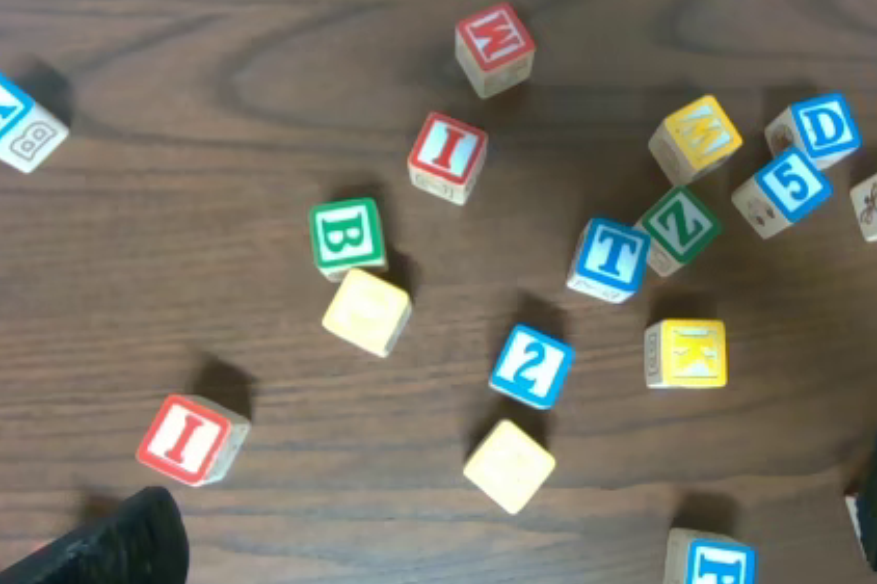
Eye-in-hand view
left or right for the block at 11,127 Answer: left
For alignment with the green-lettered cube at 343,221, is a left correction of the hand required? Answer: yes
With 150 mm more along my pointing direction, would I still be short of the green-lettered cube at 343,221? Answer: yes
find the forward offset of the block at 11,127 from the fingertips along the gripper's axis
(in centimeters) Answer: 23.5
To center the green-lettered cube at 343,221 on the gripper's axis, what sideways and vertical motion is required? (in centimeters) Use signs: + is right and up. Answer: -7.8, -2.9
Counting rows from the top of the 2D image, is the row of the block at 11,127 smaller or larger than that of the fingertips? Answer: smaller
